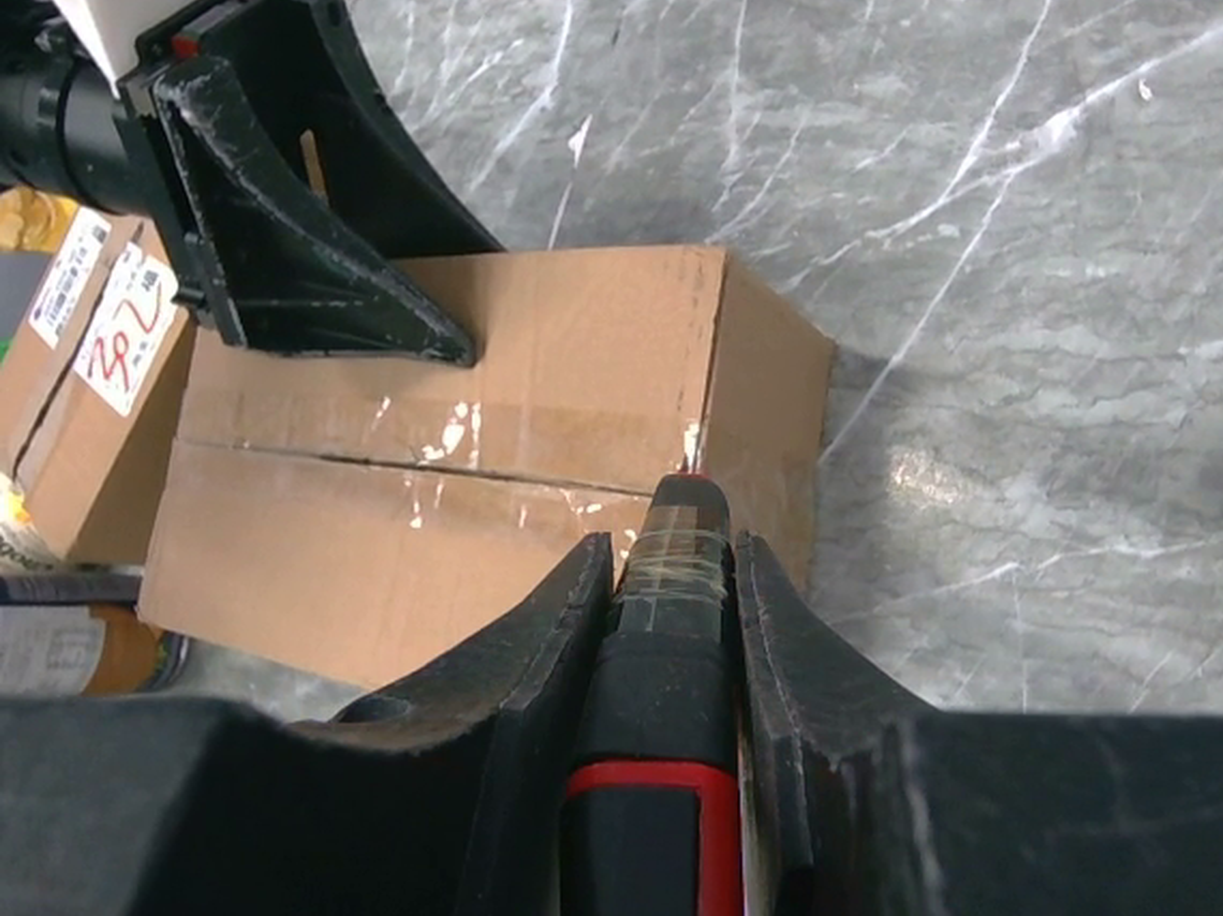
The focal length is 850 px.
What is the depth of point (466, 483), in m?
0.296
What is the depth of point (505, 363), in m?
0.297
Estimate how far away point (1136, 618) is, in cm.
28.4
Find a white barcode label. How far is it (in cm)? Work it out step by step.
Position in the image: (136, 312)
Opposite edges: (96, 392), (158, 263)
Size in the image = sqrt((158 - 96)^2 + (392 - 263)^2) = 143 px
Actual size: about 7.5 cm
Distance from the camera = focal length * actual size / size in the image = 850 * 7.5 / 143 = 44.6 cm
